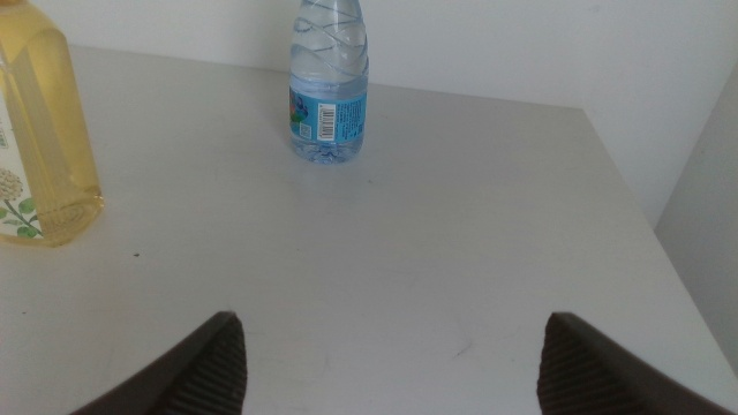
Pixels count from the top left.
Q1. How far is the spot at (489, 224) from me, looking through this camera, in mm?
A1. About 400 mm.

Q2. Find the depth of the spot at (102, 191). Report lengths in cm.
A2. I'd say 39.3 cm.

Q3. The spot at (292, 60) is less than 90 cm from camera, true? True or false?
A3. true

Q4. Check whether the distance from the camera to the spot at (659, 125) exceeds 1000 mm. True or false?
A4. false

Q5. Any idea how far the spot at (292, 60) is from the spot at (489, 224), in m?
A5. ~0.201 m

